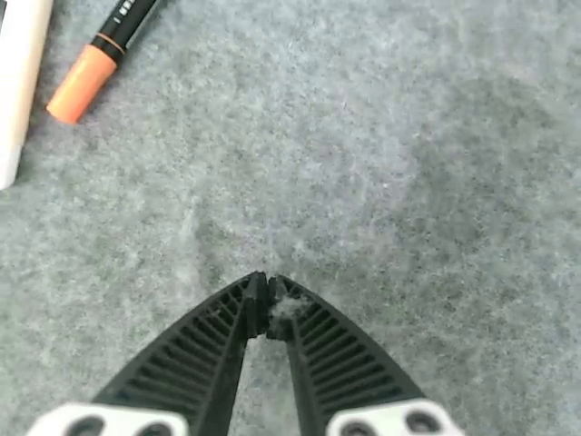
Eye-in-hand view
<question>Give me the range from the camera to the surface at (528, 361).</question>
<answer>5 in</answer>
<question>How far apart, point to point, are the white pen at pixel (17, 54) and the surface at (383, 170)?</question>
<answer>5 in</answer>
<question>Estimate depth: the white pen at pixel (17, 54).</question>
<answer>5 in</answer>
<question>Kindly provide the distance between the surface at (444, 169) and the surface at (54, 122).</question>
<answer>5 in</answer>
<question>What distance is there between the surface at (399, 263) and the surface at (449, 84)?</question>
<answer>3 in</answer>
